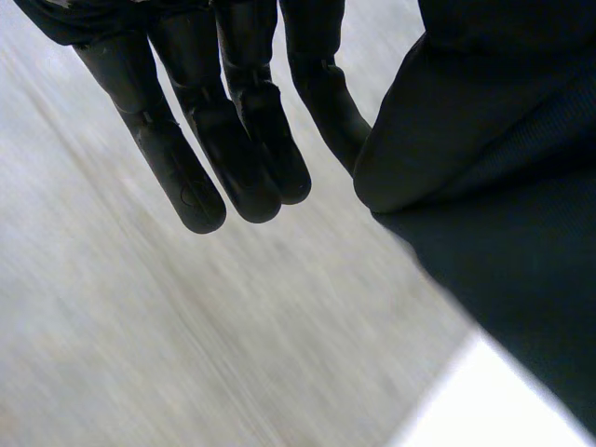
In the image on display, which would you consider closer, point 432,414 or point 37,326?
point 37,326

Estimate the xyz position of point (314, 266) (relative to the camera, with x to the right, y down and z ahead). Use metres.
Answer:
(0.029, 0.076, 0.697)

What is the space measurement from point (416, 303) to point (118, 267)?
0.56 m

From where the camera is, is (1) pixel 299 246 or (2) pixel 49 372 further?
(1) pixel 299 246

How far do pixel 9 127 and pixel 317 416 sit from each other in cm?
69.0

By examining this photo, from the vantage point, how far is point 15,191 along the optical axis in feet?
1.83

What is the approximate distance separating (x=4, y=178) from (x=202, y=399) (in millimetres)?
456

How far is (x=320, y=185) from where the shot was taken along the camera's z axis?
78.4cm

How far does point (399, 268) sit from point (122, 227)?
1.763 feet

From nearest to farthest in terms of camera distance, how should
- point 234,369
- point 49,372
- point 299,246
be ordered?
point 49,372 → point 234,369 → point 299,246

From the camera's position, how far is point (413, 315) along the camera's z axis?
2.410 ft

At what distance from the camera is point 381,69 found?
3.410 feet

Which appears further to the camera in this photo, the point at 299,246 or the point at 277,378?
the point at 299,246

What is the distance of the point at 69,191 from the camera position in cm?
58.8

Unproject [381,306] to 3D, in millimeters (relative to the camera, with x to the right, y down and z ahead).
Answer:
(161, 157, 715)

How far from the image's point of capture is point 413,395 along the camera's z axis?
662 millimetres

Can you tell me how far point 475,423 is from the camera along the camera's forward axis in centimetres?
52.4

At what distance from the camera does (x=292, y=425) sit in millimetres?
567

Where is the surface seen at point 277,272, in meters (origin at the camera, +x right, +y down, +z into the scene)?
(-0.040, 0.083, 0.664)

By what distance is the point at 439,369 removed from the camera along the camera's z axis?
703 millimetres

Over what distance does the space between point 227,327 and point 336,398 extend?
21.8 centimetres

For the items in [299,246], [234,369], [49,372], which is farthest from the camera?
[299,246]

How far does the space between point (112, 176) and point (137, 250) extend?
0.470 feet
